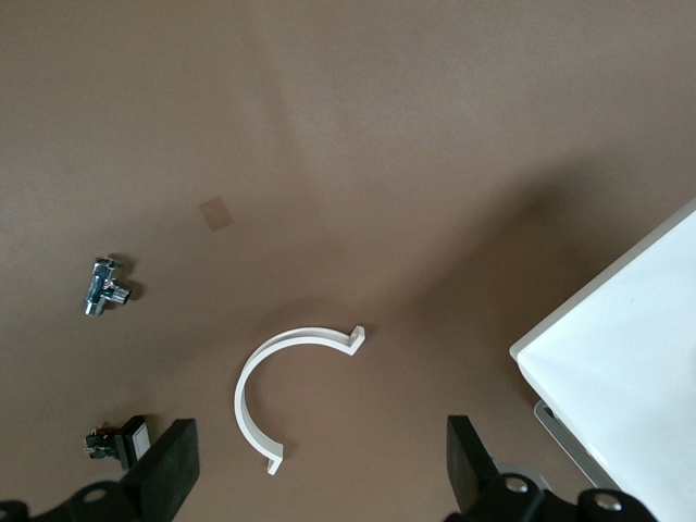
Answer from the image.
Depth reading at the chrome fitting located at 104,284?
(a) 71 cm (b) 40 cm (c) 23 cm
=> (b) 40 cm
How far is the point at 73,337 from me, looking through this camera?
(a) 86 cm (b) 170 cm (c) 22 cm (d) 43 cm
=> (d) 43 cm
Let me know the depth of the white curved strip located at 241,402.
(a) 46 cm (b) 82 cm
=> (a) 46 cm
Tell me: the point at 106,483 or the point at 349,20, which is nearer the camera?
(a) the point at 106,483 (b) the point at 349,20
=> (a) the point at 106,483
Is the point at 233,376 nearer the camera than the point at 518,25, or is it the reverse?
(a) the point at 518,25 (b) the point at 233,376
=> (a) the point at 518,25
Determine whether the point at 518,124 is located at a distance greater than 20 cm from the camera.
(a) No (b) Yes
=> (b) Yes
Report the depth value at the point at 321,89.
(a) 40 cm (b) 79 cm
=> (a) 40 cm
